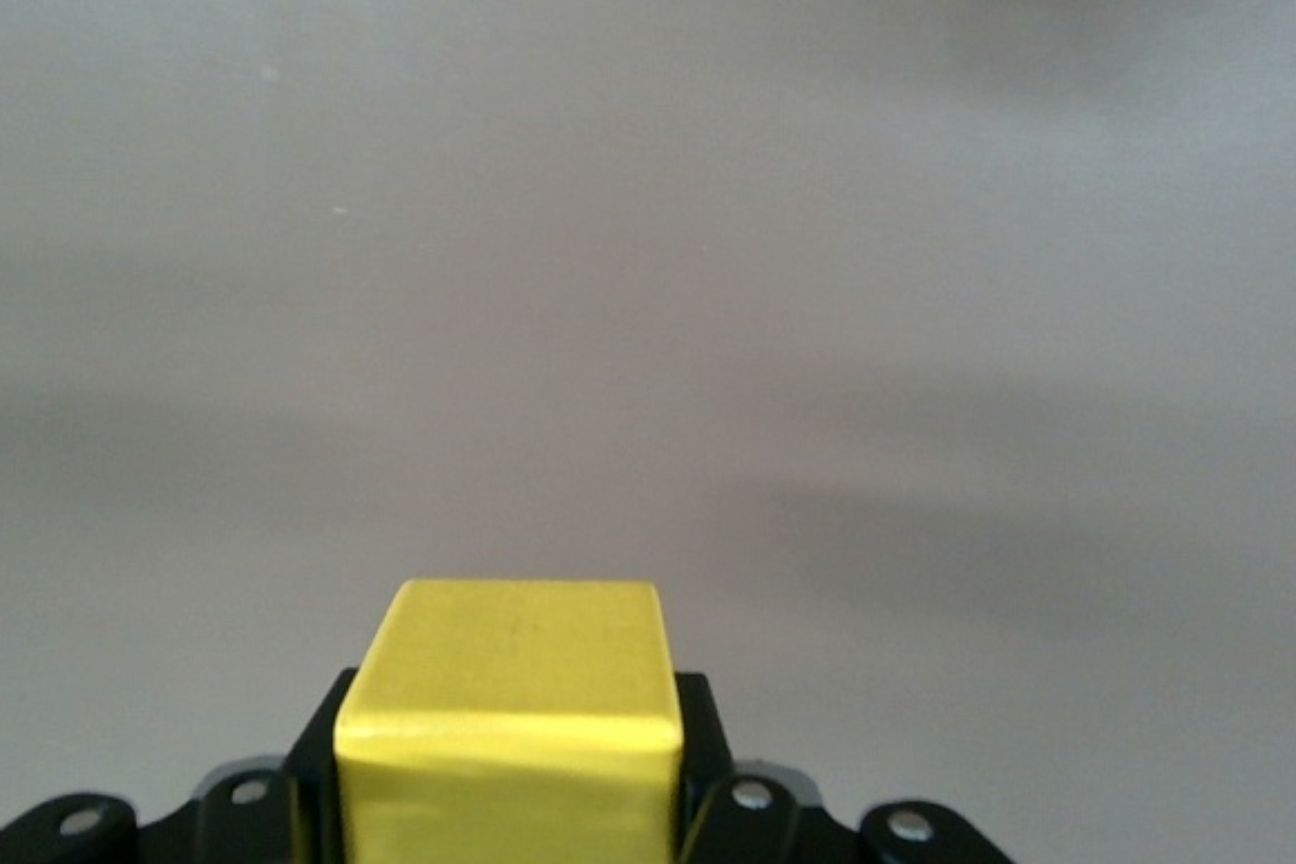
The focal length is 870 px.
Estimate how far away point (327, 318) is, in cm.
43.2
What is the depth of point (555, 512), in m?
0.456
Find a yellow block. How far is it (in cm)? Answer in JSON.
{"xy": [508, 735], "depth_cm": 13.2}
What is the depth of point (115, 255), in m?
0.427
